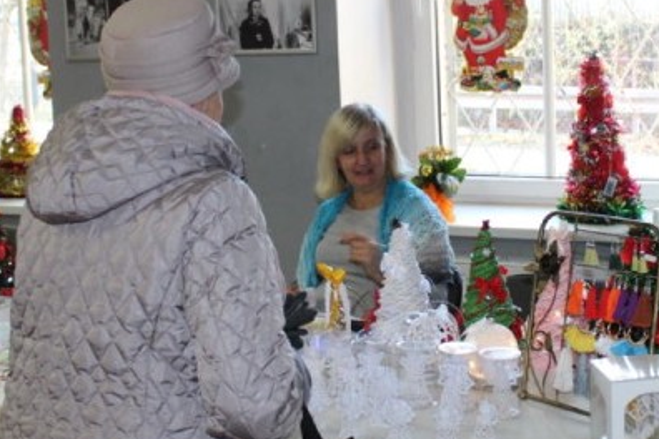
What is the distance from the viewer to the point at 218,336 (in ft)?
5.58

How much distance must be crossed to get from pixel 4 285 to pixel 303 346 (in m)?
1.26

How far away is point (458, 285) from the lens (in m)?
3.37

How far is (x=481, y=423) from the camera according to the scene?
217cm

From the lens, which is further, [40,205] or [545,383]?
[545,383]

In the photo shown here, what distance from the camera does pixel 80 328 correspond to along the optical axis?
5.85 feet

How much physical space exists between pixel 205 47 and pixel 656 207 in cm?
294

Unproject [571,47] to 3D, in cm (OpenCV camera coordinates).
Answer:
(93, -66, 448)

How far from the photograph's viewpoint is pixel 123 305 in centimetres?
174

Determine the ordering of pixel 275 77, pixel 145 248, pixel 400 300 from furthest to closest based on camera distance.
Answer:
pixel 275 77 > pixel 400 300 > pixel 145 248

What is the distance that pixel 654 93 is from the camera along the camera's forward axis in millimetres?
4370

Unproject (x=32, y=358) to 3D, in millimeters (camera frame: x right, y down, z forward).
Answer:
(-458, 213, 1867)

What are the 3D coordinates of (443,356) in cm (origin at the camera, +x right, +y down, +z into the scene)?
(22, 26, 227)

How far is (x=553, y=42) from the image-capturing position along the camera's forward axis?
449 centimetres

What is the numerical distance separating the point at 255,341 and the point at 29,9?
4.27m

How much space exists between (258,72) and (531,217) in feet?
3.93

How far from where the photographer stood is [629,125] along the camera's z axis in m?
4.43

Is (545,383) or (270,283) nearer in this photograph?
(270,283)

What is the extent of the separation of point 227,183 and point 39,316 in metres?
0.36

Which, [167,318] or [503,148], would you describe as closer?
[167,318]

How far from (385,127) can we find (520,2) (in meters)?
1.23

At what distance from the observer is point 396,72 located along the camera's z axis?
4787 millimetres

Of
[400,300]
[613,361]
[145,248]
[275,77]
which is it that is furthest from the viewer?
[275,77]
